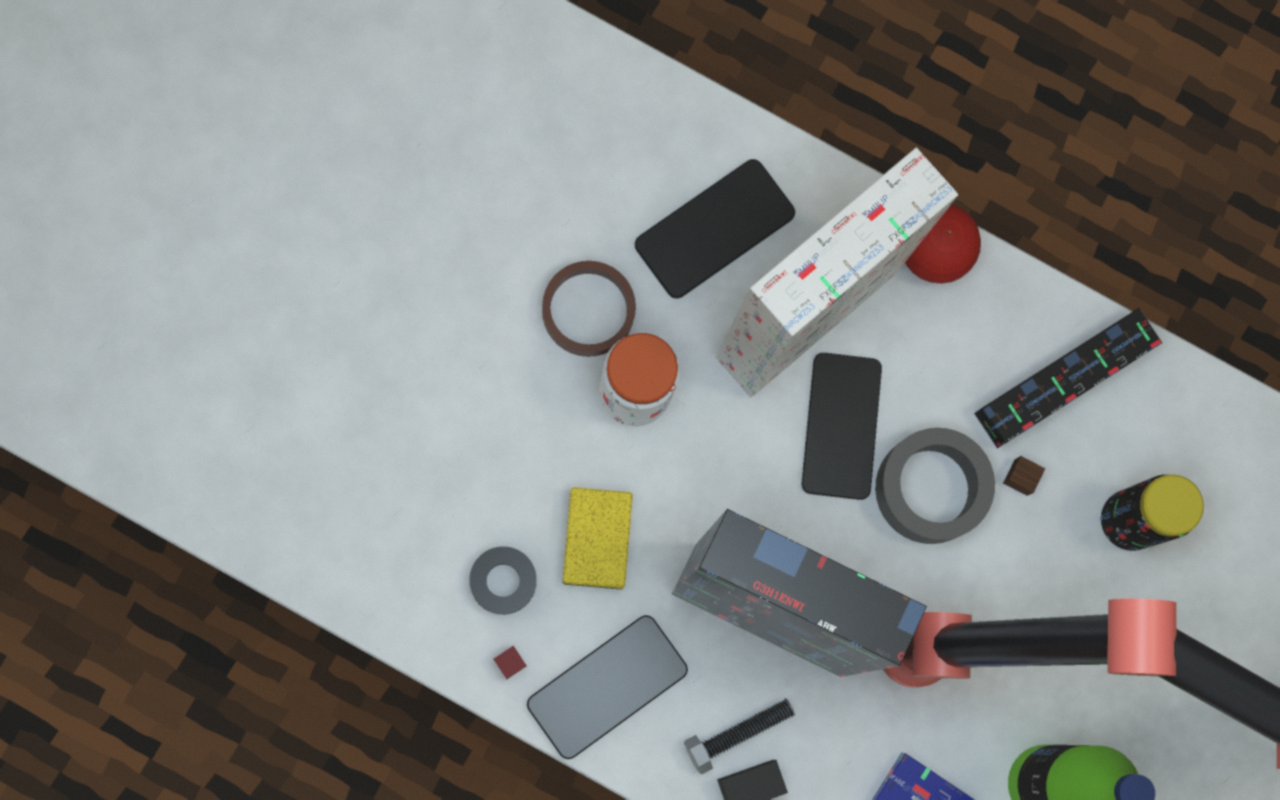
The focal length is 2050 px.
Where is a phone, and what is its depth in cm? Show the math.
Position in the image: (607, 687)
Edge pixels: (544, 732), (669, 642)
Apparent size = sqrt((669 - 544)^2 + (732 - 642)^2) = 154 px
True size: about 14.8 cm
Distance from the camera = focal length * true size / apparent size = 2050 * 14.8 / 154 = 197.0 cm
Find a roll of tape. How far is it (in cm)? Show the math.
Position in the image: (594, 270)
Edge pixels: (589, 261), (589, 356)
Apparent size = 356 - 261 = 95 px
True size: about 9.6 cm
Distance from the camera = focal length * true size / apparent size = 2050 * 9.6 / 95 = 207.2 cm
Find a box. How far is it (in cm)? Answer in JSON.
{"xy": [833, 272], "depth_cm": 172.7}
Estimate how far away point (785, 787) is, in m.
1.94
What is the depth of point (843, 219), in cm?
173.5
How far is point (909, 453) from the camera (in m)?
1.98
